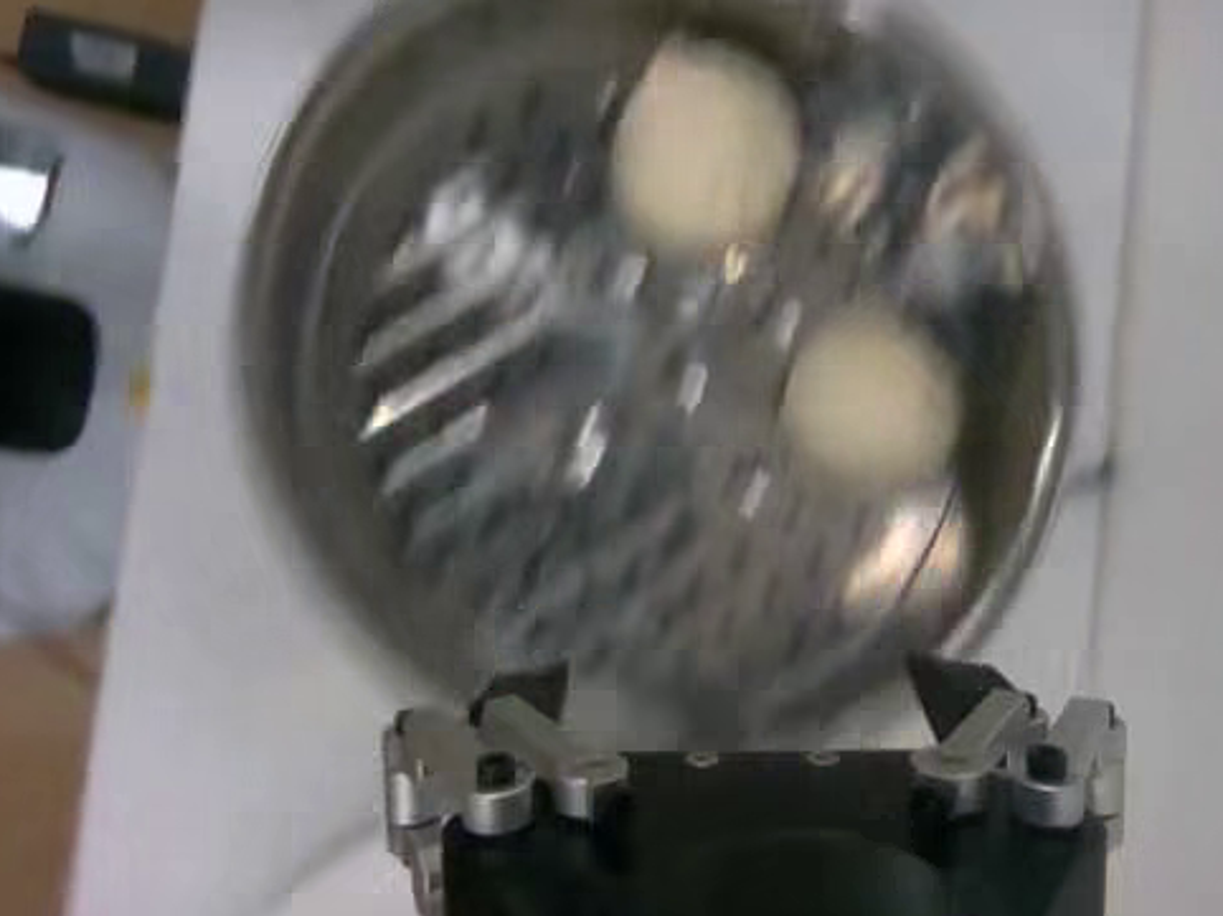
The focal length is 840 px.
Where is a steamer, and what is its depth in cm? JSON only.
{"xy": [341, 511], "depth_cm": 30.5}
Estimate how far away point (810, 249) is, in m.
0.366
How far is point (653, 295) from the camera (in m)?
0.352
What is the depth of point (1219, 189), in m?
0.578
